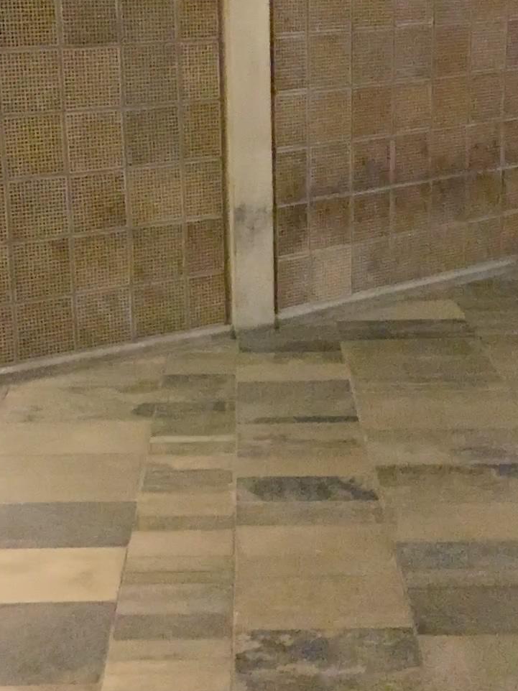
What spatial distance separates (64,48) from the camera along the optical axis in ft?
14.4

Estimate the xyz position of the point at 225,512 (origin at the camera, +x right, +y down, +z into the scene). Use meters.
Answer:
(-0.10, 0.50, 3.56)

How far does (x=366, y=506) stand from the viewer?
11.8 ft

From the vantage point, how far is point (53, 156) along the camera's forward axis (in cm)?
450

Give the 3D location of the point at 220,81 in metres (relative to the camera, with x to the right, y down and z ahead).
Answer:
(-0.16, -1.12, 4.76)

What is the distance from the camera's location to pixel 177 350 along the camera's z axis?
490cm

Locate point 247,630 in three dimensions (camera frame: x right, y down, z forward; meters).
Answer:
(-0.03, 0.71, 2.96)

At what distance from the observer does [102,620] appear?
119 inches

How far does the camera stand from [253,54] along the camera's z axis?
4.77 metres

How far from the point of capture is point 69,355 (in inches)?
188

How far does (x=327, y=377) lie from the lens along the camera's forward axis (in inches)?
181

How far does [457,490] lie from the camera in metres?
3.66
